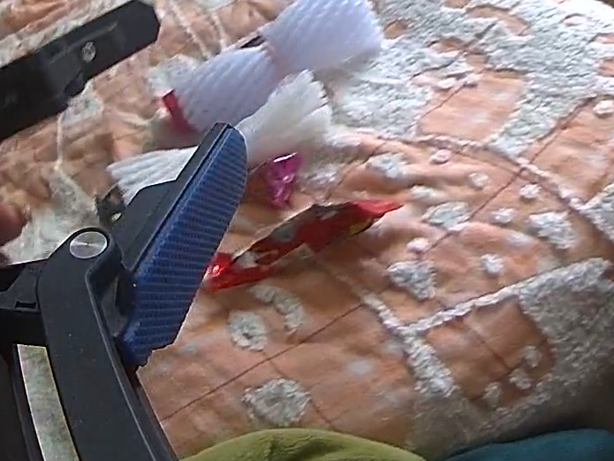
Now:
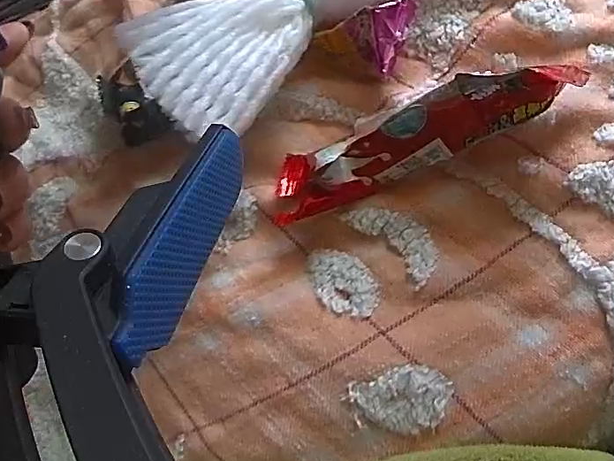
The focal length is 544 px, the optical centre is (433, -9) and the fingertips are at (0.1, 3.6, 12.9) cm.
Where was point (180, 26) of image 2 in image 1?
[151, 167]
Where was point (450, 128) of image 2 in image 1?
[312, 236]
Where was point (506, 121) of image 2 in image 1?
[346, 233]
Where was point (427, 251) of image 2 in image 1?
[298, 312]
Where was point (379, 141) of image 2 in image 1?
[270, 243]
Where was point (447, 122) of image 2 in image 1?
[310, 233]
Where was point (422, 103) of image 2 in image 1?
[294, 220]
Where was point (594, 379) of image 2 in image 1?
[402, 399]
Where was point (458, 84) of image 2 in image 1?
[313, 210]
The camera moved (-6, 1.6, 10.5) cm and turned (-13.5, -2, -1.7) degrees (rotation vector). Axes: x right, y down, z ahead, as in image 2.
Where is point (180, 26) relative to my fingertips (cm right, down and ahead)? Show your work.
Match in image 1: (151, 167)
Lens distortion: too large to triangulate
Depth by eye ≈ 18.7 cm
Right of the camera ≈ -9.4 cm
Down from the camera ≈ 1.3 cm
Offset = (right, down, depth) - fingertips = (-9.4, 1.3, 18.7) - (0.1, 3.6, 12.9) = (-9.5, -2.3, 5.8) cm
Between the fingers? no
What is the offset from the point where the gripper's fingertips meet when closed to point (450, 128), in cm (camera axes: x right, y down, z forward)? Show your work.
Match in image 1: (312, 236)
Lens distortion: too large to triangulate
Depth by eye ≈ 16.7 cm
Right of the camera = (x - centre x) × depth / focal length = (450 - 433) × 16.7 / 544 = 0.5 cm
Down from the camera = (y - centre y) × depth / focal length = (128 - (-9)) × 16.7 / 544 = 4.2 cm
Offset = (right, down, depth) - fingertips = (0.5, 4.2, 16.7) - (0.1, 3.6, 12.9) = (0.4, 0.6, 3.8) cm
Between the fingers? no
